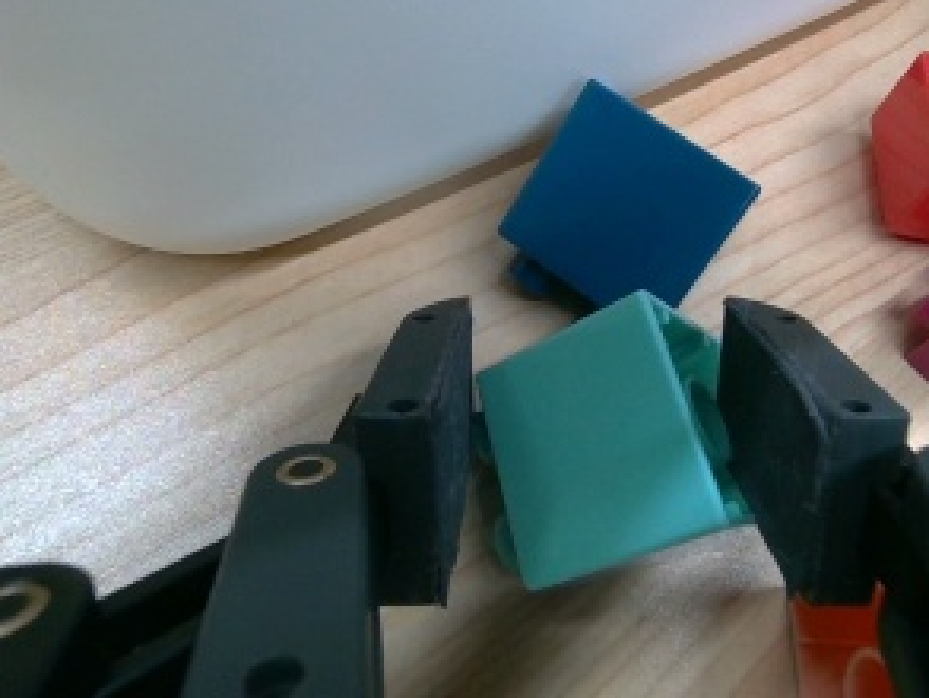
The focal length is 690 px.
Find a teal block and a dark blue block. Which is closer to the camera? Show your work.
Teal block: at (607, 433), depth ≈ 8.1 cm
Dark blue block: at (629, 207), depth ≈ 10.7 cm
Compare the depths: 8.1 < 10.7
Closer to the camera: teal block
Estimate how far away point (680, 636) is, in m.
0.101
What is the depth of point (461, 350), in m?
0.087
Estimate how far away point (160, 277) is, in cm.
11.5
